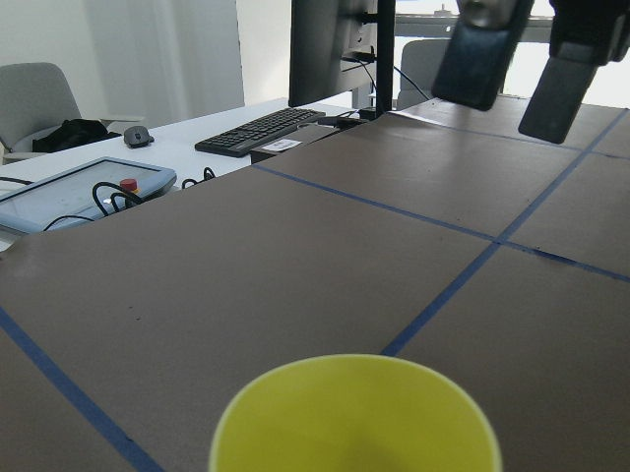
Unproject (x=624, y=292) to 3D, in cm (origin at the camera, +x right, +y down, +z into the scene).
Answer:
(28.3, 5.0, 41.6)

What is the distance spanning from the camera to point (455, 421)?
13.5 centimetres

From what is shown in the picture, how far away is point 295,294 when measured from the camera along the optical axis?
1.376ft

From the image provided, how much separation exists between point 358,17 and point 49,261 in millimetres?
843

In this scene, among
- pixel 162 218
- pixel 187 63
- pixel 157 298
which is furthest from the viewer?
pixel 187 63

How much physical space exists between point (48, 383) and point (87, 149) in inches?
36.44

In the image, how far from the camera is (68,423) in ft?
0.969

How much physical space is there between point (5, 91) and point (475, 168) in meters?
1.592

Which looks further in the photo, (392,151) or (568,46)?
(392,151)

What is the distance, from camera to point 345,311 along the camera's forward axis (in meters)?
0.396

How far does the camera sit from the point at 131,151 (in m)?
1.097

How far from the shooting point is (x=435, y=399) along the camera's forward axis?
13.8cm

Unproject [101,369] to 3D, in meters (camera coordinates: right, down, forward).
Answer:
(-0.158, 0.098, 0.339)

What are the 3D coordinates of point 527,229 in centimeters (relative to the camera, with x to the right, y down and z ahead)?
(24.5, -1.0, 52.8)

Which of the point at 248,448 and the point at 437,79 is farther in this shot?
the point at 437,79

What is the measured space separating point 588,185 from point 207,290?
546 mm

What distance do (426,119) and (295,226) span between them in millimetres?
553

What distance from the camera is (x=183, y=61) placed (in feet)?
7.261

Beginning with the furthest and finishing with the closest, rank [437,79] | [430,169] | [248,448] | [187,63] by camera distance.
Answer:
[187,63], [430,169], [437,79], [248,448]

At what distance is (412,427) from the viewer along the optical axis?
0.145 m

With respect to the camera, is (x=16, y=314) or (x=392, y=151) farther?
(x=392, y=151)

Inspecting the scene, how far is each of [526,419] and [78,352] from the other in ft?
1.075

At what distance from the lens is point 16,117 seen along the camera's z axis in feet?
5.165
